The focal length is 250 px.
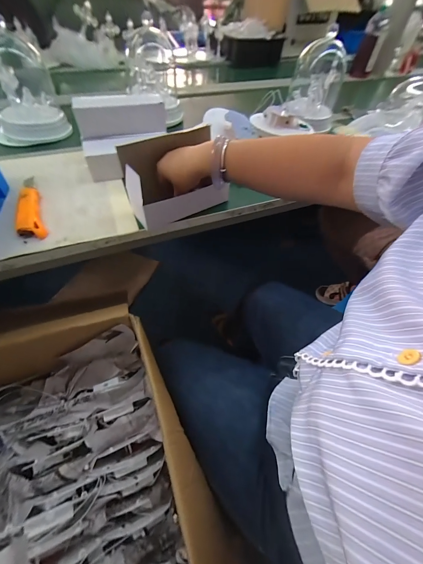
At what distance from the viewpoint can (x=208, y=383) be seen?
44.2 cm

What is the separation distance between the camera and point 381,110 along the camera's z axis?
2.215 feet

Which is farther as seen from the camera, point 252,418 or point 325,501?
point 252,418

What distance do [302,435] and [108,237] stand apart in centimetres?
37.2

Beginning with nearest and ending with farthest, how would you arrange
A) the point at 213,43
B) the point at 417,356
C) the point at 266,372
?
1. the point at 417,356
2. the point at 266,372
3. the point at 213,43

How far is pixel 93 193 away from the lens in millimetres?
463

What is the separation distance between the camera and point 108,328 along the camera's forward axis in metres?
0.472

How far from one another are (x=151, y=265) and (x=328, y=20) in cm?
133.0

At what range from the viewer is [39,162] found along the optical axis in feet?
1.656

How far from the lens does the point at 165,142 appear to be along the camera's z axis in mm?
371

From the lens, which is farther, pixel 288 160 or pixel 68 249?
pixel 68 249

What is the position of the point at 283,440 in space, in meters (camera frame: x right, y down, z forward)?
(0.084, 0.183, 0.283)

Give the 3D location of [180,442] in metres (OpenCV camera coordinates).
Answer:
(-0.047, 0.245, 0.374)

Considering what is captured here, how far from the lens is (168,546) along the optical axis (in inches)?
16.19

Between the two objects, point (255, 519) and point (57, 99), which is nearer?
point (255, 519)

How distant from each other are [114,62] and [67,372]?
1.176m

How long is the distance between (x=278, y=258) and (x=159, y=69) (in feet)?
3.006

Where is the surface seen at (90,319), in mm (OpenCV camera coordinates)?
(-224, 69, 455)

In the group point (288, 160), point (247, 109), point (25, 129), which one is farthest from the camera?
point (247, 109)

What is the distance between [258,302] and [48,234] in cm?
48.5

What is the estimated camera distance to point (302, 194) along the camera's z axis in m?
0.340

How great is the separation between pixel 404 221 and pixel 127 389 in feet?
1.835

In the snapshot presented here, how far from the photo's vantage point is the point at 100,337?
0.487 m
